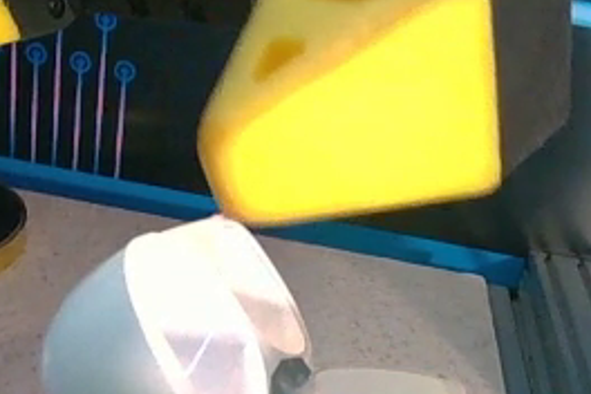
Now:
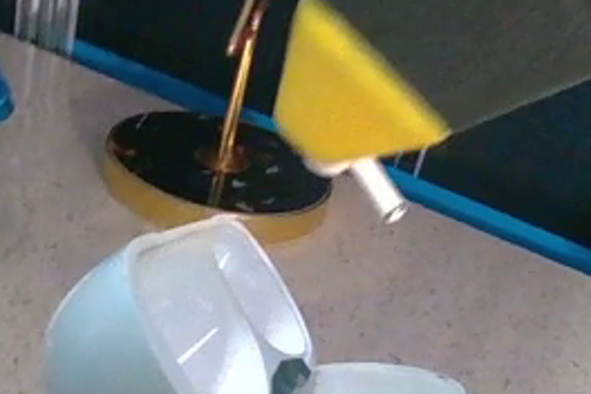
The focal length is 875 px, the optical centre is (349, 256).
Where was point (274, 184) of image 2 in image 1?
out of view
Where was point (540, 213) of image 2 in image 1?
hidden
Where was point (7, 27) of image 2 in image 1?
out of view
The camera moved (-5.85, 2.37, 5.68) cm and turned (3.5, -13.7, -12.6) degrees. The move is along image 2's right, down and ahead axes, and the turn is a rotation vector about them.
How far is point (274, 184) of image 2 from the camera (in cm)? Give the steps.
Same point in image 1: out of view, so can't triangulate
Depth ~ 57.9 cm
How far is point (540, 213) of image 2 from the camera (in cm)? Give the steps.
Same point in image 1: hidden, so can't triangulate
Depth ~ 70.1 cm
